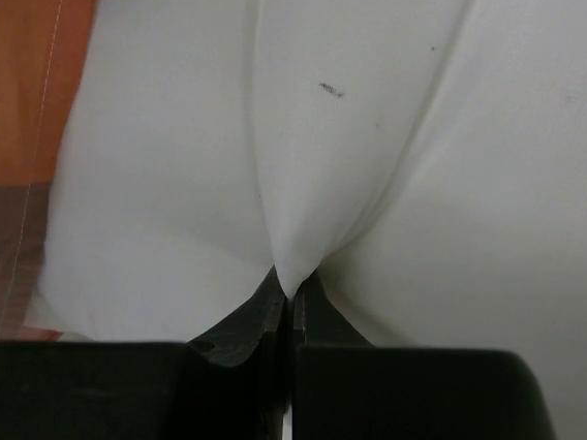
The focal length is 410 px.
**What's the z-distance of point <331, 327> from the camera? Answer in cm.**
8.6 cm

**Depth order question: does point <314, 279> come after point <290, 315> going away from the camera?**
yes

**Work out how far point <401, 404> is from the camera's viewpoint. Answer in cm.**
3.0 cm

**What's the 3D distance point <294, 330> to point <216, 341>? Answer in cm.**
1.7 cm

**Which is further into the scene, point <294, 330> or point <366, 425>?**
point <294, 330>

